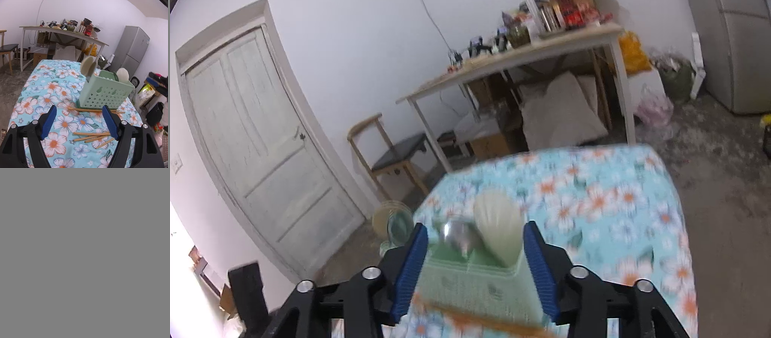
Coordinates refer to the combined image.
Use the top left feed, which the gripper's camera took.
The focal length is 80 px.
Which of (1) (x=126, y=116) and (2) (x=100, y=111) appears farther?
(1) (x=126, y=116)

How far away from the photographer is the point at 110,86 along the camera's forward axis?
0.224 meters

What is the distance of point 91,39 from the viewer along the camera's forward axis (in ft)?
2.813

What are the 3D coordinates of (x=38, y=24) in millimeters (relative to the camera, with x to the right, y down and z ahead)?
(-1230, -1709, 1476)

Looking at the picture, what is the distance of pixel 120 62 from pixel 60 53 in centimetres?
152.2

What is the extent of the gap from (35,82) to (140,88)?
7.670ft

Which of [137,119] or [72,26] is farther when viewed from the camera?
[72,26]

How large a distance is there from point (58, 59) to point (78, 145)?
1354 millimetres

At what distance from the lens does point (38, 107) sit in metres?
0.198

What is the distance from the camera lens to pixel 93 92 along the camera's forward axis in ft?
0.736

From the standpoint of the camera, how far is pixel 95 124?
0.234 m

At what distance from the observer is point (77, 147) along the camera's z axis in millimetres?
155

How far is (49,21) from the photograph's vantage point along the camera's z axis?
4.889 ft

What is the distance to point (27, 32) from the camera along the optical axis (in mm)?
1157

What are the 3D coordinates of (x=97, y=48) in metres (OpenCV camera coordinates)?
(0.409, -1.035, 2.114)

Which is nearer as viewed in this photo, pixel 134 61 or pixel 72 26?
pixel 72 26
